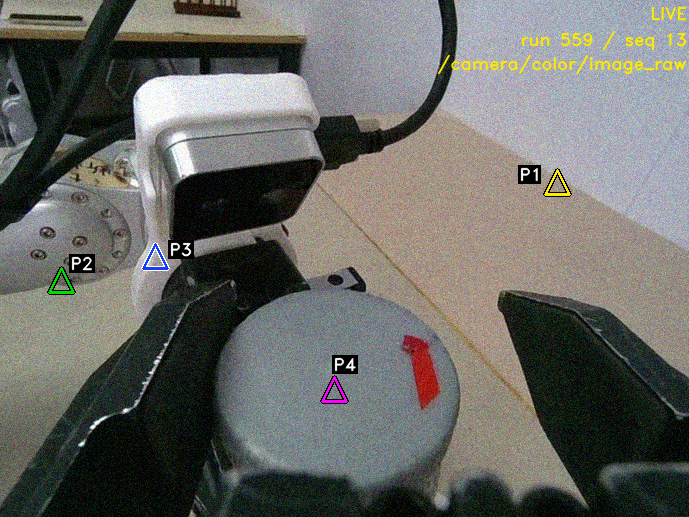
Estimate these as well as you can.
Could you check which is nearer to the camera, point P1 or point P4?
Point P4.

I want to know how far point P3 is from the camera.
14.4 cm.

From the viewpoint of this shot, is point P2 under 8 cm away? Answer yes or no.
No.

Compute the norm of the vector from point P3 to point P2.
7.6 cm.

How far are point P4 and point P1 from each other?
70.5 cm.

